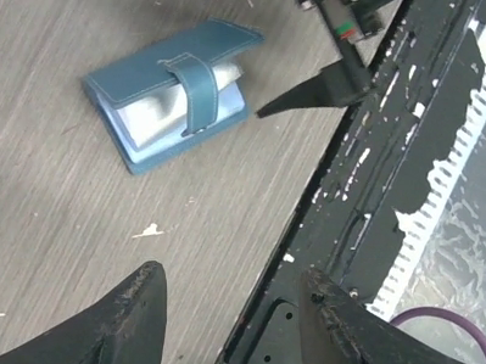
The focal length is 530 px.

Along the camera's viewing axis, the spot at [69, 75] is 369 mm out.
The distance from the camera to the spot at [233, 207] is 421 mm.
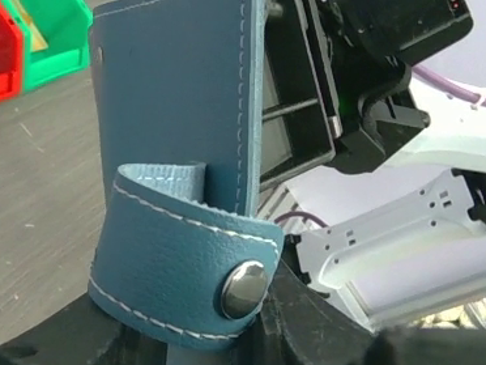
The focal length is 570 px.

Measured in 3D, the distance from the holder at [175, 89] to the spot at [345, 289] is 917 mm.
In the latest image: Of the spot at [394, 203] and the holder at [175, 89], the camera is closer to the holder at [175, 89].
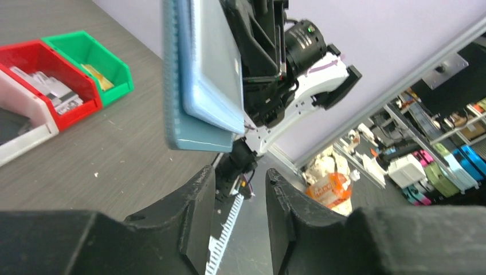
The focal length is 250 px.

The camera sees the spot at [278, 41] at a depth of 214 mm.
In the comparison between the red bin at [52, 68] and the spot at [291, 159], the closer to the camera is the red bin at [52, 68].
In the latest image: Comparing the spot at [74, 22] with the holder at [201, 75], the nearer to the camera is the holder at [201, 75].
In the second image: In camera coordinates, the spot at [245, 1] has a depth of 108 mm.
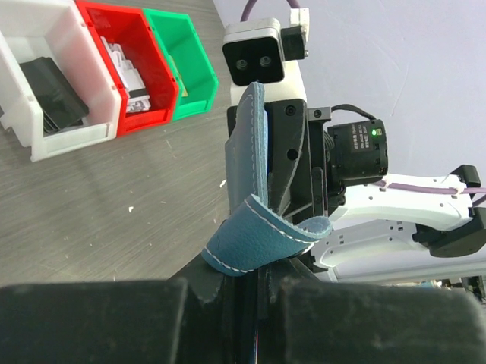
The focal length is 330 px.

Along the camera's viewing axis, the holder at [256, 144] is 109 mm out.
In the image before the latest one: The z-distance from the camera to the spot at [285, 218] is 80 mm.
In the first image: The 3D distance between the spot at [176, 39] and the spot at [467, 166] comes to 297 mm.
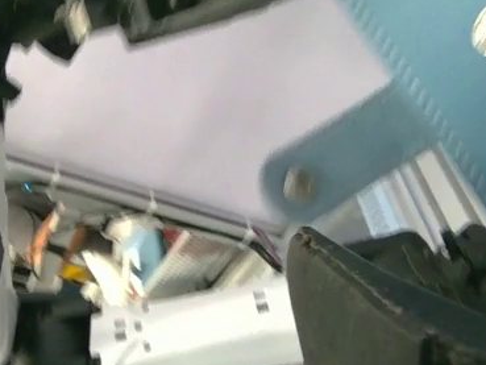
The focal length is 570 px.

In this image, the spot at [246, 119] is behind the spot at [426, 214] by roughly 105 mm.
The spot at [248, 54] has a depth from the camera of 639 mm.
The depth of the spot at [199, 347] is 401 mm.
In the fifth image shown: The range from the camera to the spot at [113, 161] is 721 mm.
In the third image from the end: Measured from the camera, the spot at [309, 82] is 420 mm away.
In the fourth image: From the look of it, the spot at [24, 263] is 375 mm from the camera.
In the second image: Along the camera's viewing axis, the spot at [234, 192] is 108 mm out.
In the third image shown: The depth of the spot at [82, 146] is 526 mm.
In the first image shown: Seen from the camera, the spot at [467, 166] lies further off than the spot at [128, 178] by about 109 mm.
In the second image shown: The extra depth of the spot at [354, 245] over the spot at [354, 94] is 282 mm.
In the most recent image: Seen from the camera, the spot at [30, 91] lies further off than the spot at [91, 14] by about 471 mm.
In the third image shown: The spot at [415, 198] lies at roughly 4714 mm from the camera.
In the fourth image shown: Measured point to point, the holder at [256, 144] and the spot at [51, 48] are 486 mm apart.
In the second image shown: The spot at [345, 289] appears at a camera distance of 990 mm.
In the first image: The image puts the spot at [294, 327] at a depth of 438 mm.
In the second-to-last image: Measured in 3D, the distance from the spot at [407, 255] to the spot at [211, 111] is 641 mm.
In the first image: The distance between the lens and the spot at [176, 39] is 384 mm.
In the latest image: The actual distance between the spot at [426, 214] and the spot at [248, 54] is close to 248 mm.
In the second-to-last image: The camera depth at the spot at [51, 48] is 468 mm.
